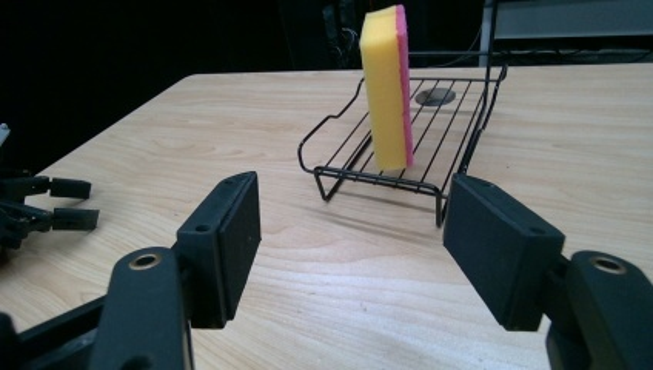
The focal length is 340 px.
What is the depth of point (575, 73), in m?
0.394
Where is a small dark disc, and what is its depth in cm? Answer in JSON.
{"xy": [436, 96], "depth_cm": 42.3}
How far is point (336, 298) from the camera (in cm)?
24.2
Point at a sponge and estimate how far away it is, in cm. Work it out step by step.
Position in the image: (382, 85)
Endpoints: (365, 89), (408, 87)
Span in pixels = sqrt((408 - 365)^2 + (89 - 87)^2) = 43 px
Physical span ≈ 3.0 cm
Depth = focal length * physical span / span in pixels = 340 * 3.0 / 43 = 23.7 cm
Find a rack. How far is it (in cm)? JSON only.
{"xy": [453, 116], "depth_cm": 37.7}
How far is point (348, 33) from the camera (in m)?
1.768
